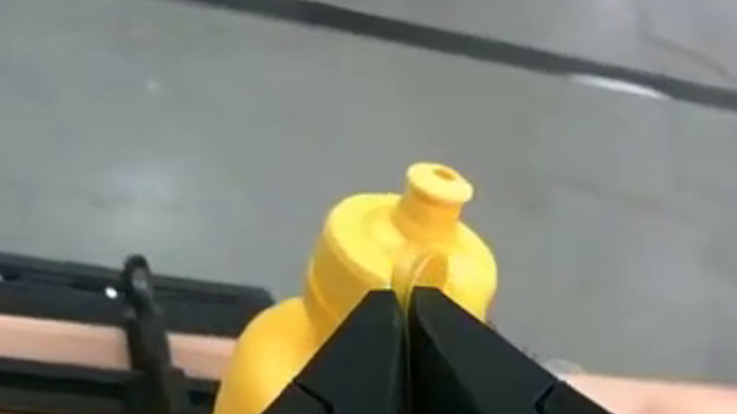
> What's the extra depth of pixel (x=588, y=365) beyond pixel (x=428, y=350)?
Just about 1.33 m.
> I'd like the distance from the camera to pixel (x=594, y=227).
It's 1.60 m away.
> If you stretched a string from pixel (x=428, y=350) straight to pixel (x=301, y=403), how long would it be?
0.02 m or so.
> Calculate the distance from pixel (x=594, y=227) to pixel (x=514, y=27).
Around 0.57 m, point to point.
